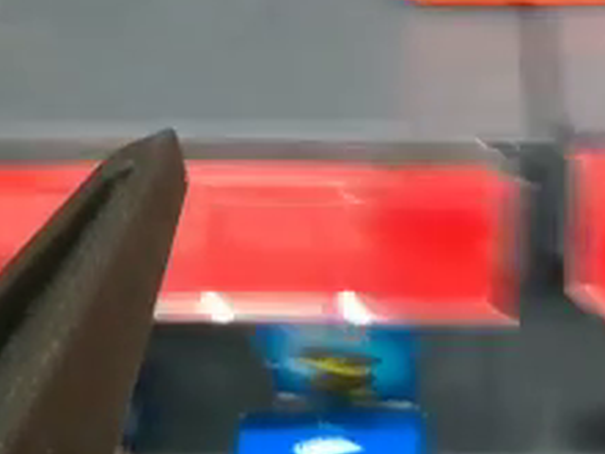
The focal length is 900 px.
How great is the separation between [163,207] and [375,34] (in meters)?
0.149

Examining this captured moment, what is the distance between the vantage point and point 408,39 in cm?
25.0

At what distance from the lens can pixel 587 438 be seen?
0.626 meters

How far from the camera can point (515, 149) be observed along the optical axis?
0.227 m

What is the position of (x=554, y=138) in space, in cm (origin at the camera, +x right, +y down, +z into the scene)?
(6.6, -2.3, 22.6)

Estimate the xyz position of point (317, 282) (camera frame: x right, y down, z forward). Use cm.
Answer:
(0.5, 1.5, 25.1)

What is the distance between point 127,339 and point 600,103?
165mm

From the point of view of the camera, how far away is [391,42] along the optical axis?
0.821ft

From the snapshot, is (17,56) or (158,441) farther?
(158,441)

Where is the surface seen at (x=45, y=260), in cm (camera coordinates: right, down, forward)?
(-2.6, 0.3, 10.2)

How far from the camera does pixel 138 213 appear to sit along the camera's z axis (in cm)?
11.0

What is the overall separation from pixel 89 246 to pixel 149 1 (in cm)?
18.3

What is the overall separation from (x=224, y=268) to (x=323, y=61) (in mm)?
62

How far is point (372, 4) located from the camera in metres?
0.261

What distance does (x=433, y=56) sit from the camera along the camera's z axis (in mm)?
246

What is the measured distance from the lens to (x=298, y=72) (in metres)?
0.248

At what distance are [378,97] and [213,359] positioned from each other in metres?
0.445

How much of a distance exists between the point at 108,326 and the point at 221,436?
0.575 meters

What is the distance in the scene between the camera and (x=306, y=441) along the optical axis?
1.705 feet
